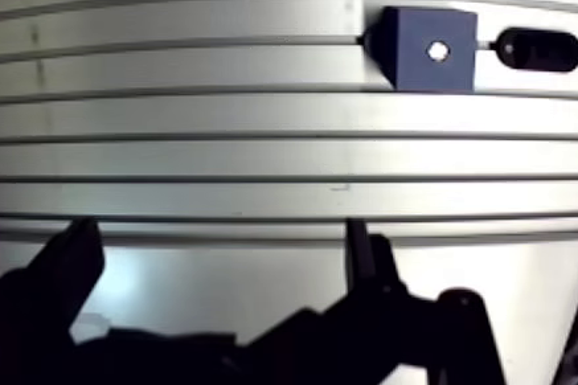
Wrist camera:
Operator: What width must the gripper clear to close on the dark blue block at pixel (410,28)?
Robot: 0.074 metres
